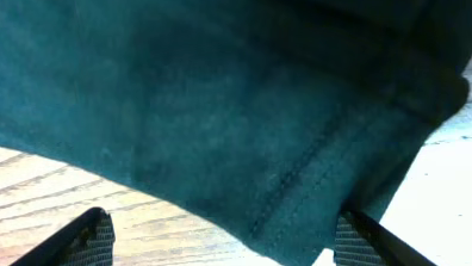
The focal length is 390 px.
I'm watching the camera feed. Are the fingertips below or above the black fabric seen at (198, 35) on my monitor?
In the picture, the fingertips are below the black fabric seen at (198, 35).
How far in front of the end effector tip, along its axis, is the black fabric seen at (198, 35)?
It's 0.4 inches.
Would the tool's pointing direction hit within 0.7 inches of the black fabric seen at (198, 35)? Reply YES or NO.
NO
